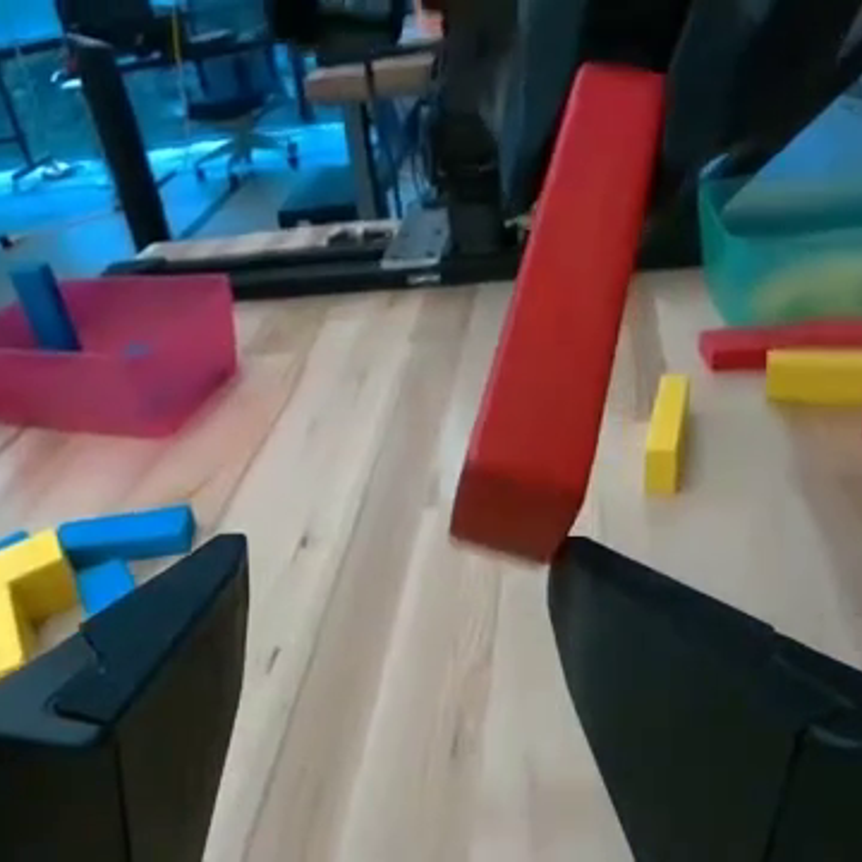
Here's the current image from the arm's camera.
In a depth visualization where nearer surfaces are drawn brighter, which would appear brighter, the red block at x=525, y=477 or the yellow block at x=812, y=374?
the red block
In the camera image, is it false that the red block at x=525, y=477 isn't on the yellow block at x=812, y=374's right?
no
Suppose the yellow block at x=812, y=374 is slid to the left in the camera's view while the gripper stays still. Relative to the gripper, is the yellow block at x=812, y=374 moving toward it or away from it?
toward it
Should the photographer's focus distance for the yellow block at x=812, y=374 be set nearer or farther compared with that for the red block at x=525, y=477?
farther
